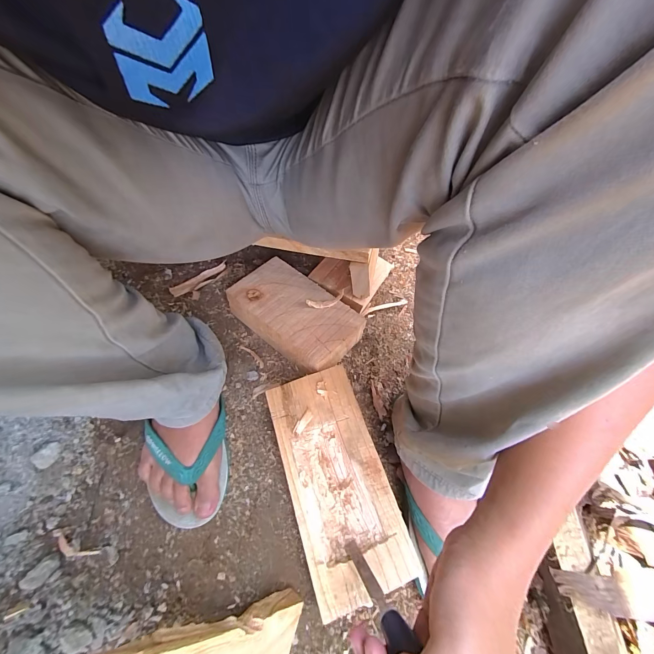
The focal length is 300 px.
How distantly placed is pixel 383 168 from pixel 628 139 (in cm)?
11.7

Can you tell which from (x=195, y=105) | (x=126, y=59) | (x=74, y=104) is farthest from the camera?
(x=74, y=104)

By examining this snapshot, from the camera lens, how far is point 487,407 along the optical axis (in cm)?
24.6

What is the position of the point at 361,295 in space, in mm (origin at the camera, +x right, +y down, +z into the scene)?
(59, -55, 530)

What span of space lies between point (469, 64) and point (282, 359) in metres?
0.440

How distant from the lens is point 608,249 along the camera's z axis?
0.108 meters

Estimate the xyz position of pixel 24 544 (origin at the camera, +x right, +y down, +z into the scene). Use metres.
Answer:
(-0.351, 0.252, 0.353)

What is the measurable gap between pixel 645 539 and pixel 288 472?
1.387ft

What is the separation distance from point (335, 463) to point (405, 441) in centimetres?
10.7

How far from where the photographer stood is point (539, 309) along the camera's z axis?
5.35 inches

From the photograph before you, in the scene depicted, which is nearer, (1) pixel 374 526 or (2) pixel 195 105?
(2) pixel 195 105

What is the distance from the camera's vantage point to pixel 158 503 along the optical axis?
37.7 cm

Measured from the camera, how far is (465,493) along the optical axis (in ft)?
1.052

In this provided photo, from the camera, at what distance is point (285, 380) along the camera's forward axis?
1.605 ft

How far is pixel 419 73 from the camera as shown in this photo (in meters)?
0.127

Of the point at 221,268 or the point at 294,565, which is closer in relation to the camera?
the point at 294,565

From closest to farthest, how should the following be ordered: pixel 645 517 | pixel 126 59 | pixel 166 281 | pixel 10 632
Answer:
1. pixel 126 59
2. pixel 10 632
3. pixel 645 517
4. pixel 166 281

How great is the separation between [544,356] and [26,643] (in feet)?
1.729

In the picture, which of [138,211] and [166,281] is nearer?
[138,211]

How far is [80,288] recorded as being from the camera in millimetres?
200

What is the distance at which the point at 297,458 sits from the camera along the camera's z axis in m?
0.392

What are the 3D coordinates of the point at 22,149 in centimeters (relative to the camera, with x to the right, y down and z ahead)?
(-15.2, -8.9, 15.2)

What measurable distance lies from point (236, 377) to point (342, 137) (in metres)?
0.385
